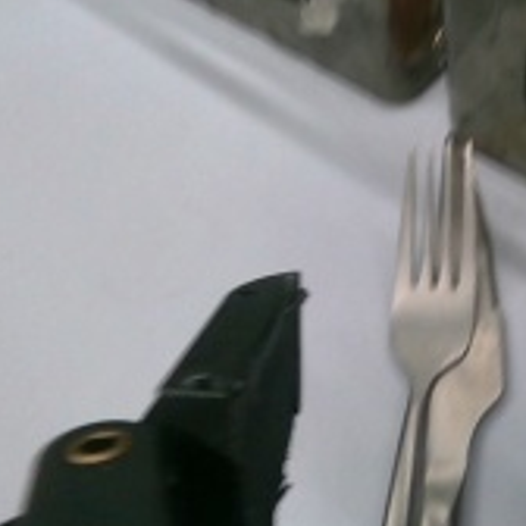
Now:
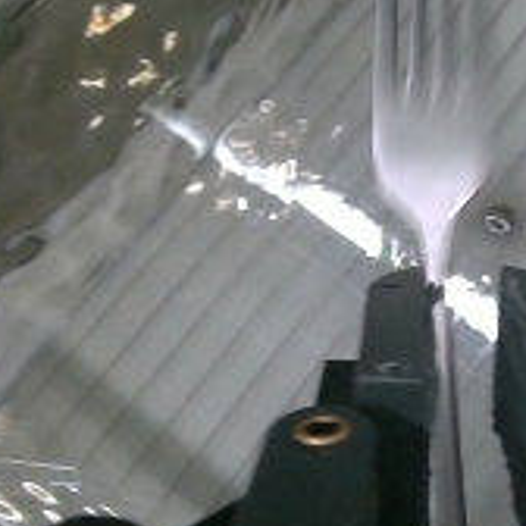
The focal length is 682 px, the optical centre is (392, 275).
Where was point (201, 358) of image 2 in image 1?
out of view
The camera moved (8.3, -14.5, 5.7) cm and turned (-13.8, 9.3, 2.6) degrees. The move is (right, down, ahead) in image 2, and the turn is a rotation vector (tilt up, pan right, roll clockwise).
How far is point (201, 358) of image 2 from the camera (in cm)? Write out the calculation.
Same point in image 1: out of view, so can't triangulate
Depth ~ 16.3 cm
